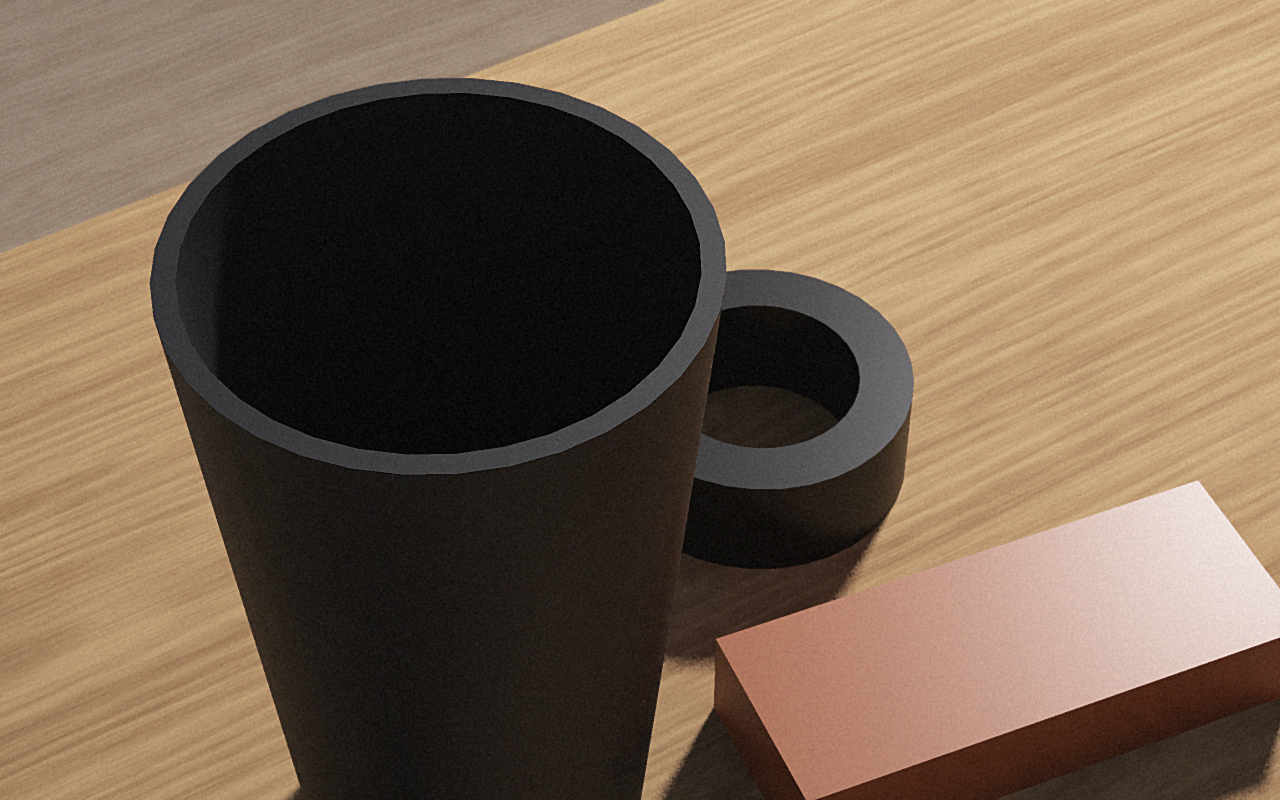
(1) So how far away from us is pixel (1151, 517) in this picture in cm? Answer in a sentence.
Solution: It's about 42.4 centimeters away.
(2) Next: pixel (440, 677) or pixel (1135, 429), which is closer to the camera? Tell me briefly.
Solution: Pixel (440, 677), by the look of it.
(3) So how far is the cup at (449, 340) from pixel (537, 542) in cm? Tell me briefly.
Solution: Close to 6.4 centimeters.
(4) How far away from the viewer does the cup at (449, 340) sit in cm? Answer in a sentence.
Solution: That's 37.5 centimeters.
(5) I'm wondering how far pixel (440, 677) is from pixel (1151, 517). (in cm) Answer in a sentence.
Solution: That's roughly 13.7 centimeters.
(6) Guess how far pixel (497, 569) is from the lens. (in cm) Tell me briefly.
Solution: Somewhere near 31.9 centimeters.
